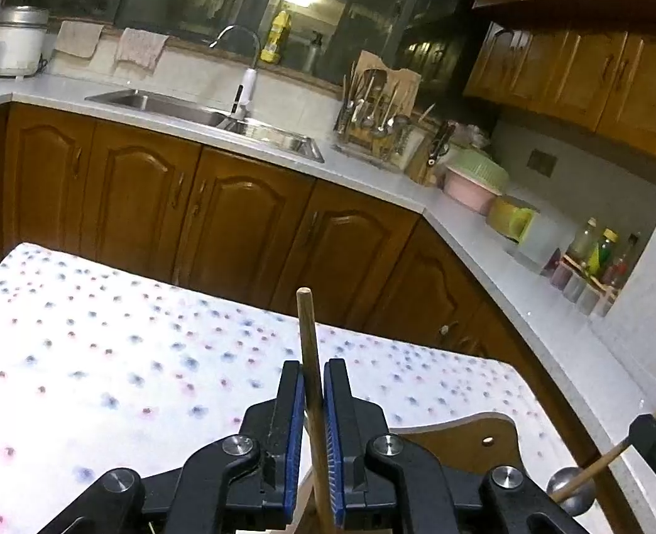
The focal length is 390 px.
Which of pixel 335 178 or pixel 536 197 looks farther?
pixel 536 197

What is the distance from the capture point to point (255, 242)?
3.952ft

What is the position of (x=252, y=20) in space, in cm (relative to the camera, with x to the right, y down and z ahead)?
(-31.6, -108.4, 143.7)

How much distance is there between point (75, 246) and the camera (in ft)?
3.681

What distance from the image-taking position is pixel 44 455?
206mm

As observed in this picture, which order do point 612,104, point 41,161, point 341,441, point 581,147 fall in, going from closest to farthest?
1. point 341,441
2. point 612,104
3. point 41,161
4. point 581,147

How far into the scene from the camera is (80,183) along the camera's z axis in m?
1.023

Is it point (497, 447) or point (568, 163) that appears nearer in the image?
point (497, 447)

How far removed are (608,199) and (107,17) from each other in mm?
2201

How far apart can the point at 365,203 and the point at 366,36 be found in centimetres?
93.0

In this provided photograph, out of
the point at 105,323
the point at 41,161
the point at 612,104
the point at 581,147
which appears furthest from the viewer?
the point at 581,147

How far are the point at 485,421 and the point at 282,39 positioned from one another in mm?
1582

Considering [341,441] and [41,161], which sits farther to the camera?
[41,161]

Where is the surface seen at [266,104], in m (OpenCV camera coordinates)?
(-0.246, -0.664, 1.473)

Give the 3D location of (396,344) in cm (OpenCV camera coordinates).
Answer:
(9.6, 10.9, 53.2)

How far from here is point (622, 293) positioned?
0.744 meters

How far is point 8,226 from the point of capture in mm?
1038

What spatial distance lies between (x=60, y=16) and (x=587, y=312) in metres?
2.409

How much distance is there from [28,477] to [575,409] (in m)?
0.683

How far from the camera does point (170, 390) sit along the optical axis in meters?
0.320

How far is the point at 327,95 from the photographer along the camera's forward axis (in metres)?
1.490

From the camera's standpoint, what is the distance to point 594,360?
637 millimetres

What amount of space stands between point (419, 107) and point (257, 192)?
103.4 cm
